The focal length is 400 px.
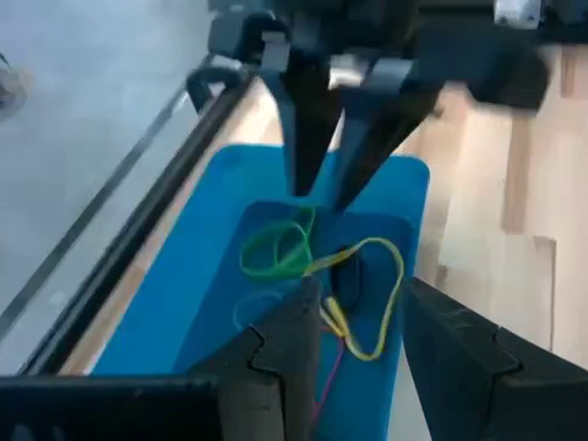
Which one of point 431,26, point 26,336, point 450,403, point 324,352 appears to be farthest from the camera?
point 26,336

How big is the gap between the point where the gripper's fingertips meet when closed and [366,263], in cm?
22.5

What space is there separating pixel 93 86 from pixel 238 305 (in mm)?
2465

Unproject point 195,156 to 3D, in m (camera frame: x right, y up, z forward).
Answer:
(-0.109, 0.072, 0.453)

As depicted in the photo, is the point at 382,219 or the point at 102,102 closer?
the point at 382,219

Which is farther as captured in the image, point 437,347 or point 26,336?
point 26,336

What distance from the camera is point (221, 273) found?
35.5 centimetres

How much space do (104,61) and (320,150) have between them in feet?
8.96

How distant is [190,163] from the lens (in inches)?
17.58

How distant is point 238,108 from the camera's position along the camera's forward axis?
1.635ft

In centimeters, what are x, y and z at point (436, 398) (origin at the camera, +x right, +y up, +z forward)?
(2.9, -3.6, 7.7)

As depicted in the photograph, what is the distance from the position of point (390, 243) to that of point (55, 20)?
11.611 ft

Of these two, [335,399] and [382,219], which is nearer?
[335,399]

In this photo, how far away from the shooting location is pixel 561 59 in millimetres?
426

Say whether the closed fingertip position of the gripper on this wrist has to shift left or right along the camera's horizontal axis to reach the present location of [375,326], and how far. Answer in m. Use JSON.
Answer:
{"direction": "right", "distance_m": 0.043}

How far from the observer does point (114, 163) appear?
6.279ft

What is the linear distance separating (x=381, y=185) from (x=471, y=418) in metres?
0.28

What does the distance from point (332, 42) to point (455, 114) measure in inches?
10.31

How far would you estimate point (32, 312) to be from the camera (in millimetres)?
1511

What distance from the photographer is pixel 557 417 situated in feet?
0.14

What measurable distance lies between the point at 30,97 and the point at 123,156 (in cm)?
99.4

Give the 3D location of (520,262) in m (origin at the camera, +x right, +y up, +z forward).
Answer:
(0.179, -0.034, 0.300)

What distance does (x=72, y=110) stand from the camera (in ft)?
7.43

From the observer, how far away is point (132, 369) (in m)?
0.28

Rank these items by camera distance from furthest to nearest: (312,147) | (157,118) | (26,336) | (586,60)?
(157,118) > (26,336) > (586,60) > (312,147)

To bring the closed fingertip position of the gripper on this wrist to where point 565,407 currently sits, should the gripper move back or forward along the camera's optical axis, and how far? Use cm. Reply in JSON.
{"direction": "back", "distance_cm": 6.7}

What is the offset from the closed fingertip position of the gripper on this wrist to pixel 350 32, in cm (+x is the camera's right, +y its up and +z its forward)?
(0.9, 11.1, 8.2)
